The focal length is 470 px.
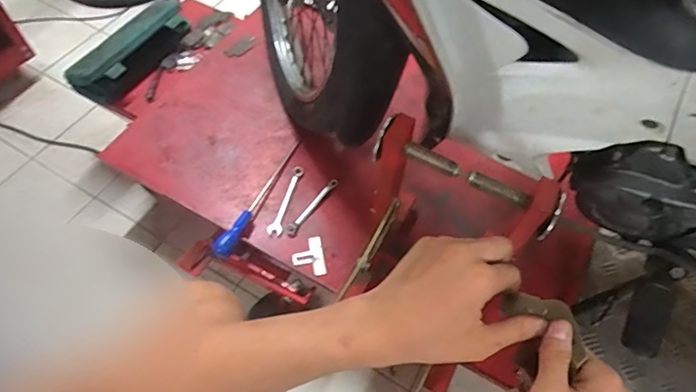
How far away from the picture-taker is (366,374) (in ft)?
2.882

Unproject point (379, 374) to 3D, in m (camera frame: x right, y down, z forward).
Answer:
(0.059, 0.334, 0.883)

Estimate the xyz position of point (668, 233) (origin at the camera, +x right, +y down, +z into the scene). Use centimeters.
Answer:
(39.6, 4.6, 56.9)

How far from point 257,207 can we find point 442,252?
0.554m

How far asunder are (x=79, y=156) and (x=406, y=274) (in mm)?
928

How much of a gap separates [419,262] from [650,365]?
621 millimetres

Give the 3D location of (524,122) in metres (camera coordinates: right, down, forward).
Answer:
(0.220, -0.092, 0.575)

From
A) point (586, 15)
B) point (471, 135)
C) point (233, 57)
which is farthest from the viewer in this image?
point (233, 57)

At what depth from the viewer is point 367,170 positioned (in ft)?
2.827

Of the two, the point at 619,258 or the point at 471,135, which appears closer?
the point at 471,135

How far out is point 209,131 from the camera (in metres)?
0.914

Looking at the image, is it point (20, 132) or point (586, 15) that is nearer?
point (586, 15)

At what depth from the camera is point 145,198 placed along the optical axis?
1025mm

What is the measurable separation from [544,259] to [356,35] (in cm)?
51.5

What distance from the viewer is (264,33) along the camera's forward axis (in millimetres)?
984

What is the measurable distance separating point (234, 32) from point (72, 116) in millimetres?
408

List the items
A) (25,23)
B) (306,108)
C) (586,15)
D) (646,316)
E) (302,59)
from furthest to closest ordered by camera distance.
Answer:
(25,23)
(302,59)
(306,108)
(646,316)
(586,15)

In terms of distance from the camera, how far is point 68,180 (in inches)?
39.60

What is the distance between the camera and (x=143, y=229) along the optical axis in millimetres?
1008

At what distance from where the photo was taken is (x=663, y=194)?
541 mm

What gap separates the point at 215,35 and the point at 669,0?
0.877 m

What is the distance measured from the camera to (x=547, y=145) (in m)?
0.588

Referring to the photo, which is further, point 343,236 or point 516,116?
point 343,236
